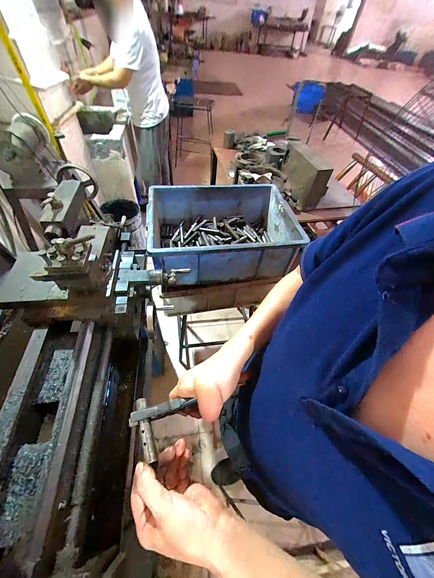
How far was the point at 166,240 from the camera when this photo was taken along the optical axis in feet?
2.901

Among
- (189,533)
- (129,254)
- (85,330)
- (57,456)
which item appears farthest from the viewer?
(129,254)

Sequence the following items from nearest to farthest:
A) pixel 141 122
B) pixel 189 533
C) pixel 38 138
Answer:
pixel 189 533
pixel 38 138
pixel 141 122

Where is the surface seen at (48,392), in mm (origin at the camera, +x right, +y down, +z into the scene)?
(-337, 208, 457)

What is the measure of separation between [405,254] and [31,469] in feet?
1.912

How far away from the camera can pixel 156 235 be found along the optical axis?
85.2 cm

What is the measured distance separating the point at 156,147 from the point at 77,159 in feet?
2.130

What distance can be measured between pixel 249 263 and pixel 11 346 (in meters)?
0.834

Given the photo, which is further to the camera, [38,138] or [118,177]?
[118,177]

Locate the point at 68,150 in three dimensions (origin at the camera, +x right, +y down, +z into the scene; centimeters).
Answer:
(-86.8, -81.4, 134.2)

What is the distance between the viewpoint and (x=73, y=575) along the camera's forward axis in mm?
309

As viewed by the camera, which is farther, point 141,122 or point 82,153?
point 141,122

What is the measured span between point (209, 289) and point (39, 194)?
840mm

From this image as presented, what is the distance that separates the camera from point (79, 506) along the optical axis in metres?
0.362

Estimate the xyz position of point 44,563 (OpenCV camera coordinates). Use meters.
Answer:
(-0.235, 0.374, 0.312)

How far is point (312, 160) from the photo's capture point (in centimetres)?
106.4

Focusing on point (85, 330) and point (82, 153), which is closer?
point (85, 330)

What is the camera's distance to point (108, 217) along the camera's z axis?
151.0 centimetres

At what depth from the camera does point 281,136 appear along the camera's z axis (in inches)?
66.88

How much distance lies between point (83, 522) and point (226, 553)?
16.09 inches

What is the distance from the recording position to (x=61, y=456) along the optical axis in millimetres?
366

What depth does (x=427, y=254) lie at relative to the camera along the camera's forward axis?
0.140 meters

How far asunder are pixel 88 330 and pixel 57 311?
0.262 ft
